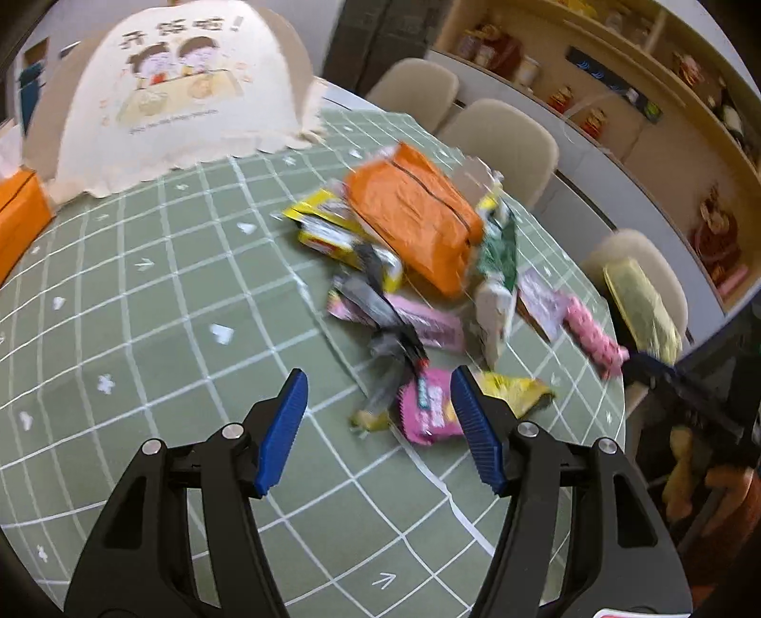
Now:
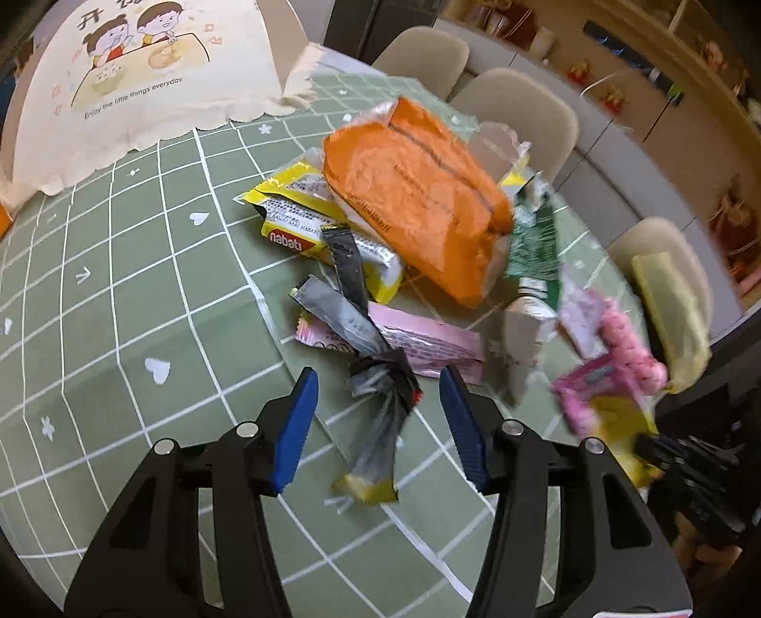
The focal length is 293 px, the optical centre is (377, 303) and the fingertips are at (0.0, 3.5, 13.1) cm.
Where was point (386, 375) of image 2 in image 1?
[398, 343]
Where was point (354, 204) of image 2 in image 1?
[369, 221]
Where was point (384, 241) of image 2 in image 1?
[390, 248]
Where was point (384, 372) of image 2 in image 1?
[396, 340]
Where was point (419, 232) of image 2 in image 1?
[415, 242]
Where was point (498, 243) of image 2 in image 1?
[472, 252]
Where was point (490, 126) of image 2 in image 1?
[471, 160]
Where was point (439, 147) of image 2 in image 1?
[429, 180]
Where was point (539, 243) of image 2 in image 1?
[503, 250]
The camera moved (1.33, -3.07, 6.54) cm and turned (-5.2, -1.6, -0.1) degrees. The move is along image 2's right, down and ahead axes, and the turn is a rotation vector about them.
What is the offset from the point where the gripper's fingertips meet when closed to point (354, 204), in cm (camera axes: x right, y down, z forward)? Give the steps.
In image 1: (369, 221)
Lens distortion: too large to triangulate
Depth by eye ≈ 15.3 cm
Right of the camera ≈ -1.3 cm
Down from the camera ≈ -5.4 cm
Offset = (right, down, depth) - fingertips = (-1.3, -5.4, 15.3) - (0.0, 3.5, 13.1) = (-1.3, -8.9, 2.2) cm
Between the fingers? no
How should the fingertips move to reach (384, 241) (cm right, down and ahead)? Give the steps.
In image 1: (390, 248)
Lens distortion: small
With the camera's turn undone = (390, 248) rotated by (5.2, 1.6, 0.1) degrees = (399, 220)
Parallax in y = 220 - 241 = -21 px
Pixels from centre = 220 - 303 = -83 px
Depth = (focal length · move down - pixels from centre · move ahead) / parallax = (293 · (-3.07) - (-83) · 6.54) / (-21) = (-899.51 - (-542.82)) / (-21) = -356.69 / (-21) = 17.0 cm
Right of the camera = (x - centre x) · depth / focal length = (384 - 377) · 17.0 / 293 = 0.4 cm
Down from the camera = (y - centre y) · depth / focal length = (241 - 303) · 17.0 / 293 = -3.6 cm
Offset = (right, down, depth) - fingertips = (0.4, -3.6, 17.0) - (0.0, 3.5, 13.1) = (0.4, -7.1, 3.9) cm
Between the fingers? no
